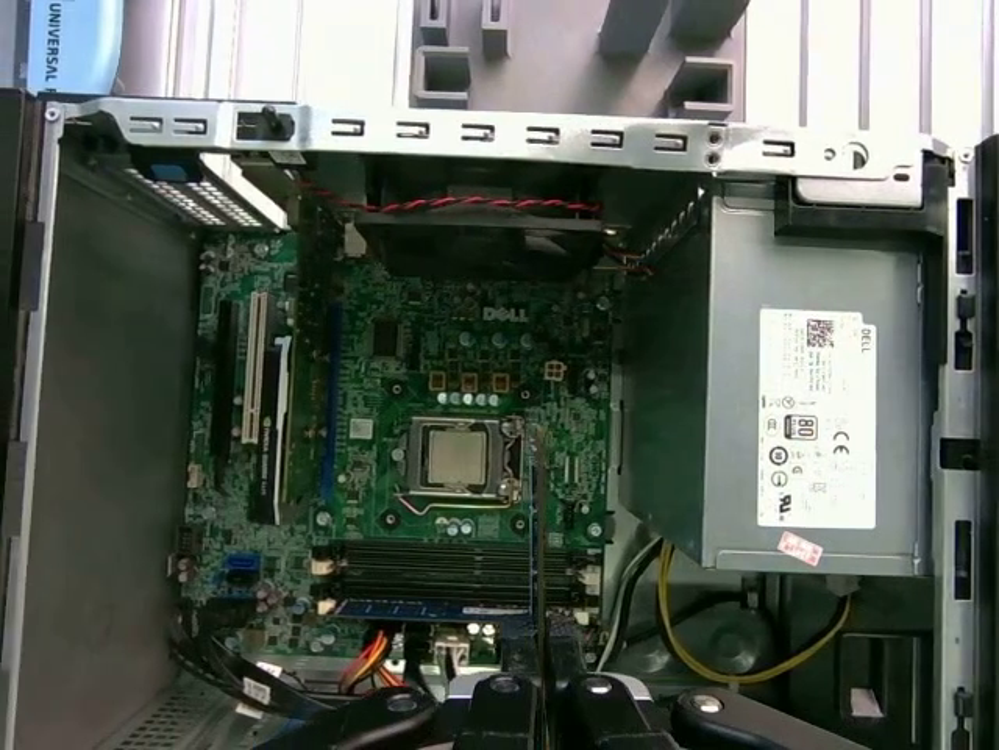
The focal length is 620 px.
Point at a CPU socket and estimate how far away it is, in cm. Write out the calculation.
Pixel: (459, 460)
Edges: (406, 461), (522, 461)
Apparent span = 522 - 406 = 116 px
Real span ~ 6.6 cm
Distance = focal length * real span / apparent span = 620 * 6.6 / 116 = 35.3 cm
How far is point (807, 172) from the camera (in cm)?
21.0
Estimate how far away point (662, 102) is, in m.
0.381
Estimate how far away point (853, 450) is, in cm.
21.9
